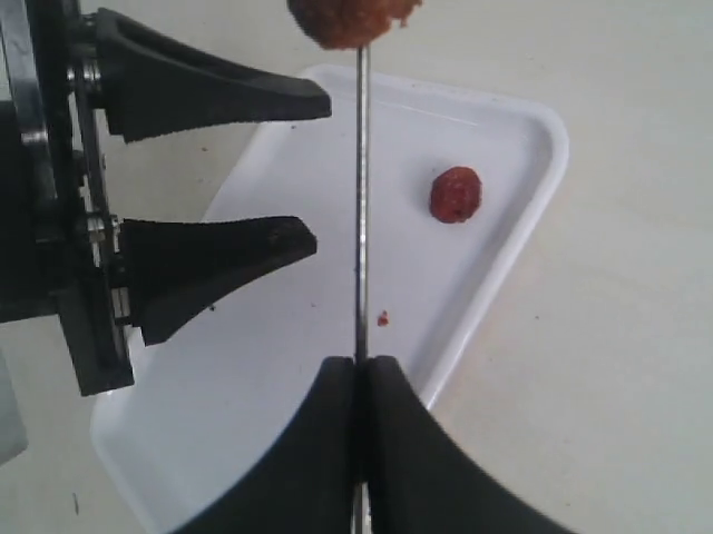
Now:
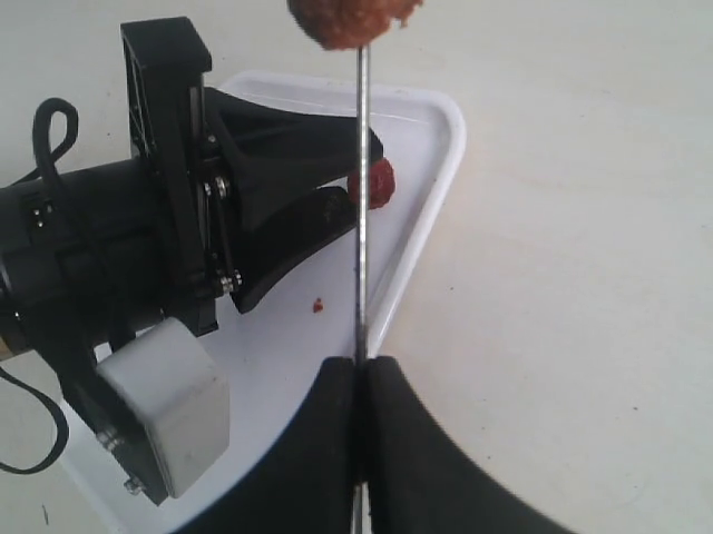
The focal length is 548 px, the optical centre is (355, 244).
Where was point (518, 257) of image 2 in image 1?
[622, 295]
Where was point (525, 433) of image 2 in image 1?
[617, 492]
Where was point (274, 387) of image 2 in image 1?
hidden
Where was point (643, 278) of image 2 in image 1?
out of view
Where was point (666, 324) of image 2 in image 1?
out of view
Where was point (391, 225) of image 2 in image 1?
[474, 242]
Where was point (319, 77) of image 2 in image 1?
[403, 77]
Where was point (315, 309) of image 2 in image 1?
[380, 323]
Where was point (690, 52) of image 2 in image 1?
out of view
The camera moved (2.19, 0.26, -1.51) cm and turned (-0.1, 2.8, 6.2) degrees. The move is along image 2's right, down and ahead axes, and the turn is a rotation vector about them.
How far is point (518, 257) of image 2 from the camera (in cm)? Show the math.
In image 1: (622, 295)
Lens distortion: small
Without the rotation = (622, 295) rotated by (0.1, -2.8, -6.2) degrees = (593, 266)
Shift in x = 593 - 518 = 75 px
Pixels from centre = 593 - 355 = 238 px
Depth = (focal length * move right - pixels from centre * move ahead) / shift = (548 * 2.19 - 238 * (-1.51)) / 75 = (1200.12 - (-359.38)) / 75 = 1559.5 / 75 = 20.8 cm
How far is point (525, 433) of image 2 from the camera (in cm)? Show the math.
In image 1: (617, 492)
Lens distortion: small
Without the rotation = (617, 492) rotated by (0.1, -2.8, -6.2) degrees = (609, 458)
Shift in x = 609 - 525 = 84 px
Pixels from centre = 609 - 355 = 254 px
Depth = (focal length * move right - pixels from centre * move ahead) / shift = (548 * 2.19 - 254 * (-1.51)) / 84 = (1200.12 - (-383.54)) / 84 = 1583.66 / 84 = 18.9 cm
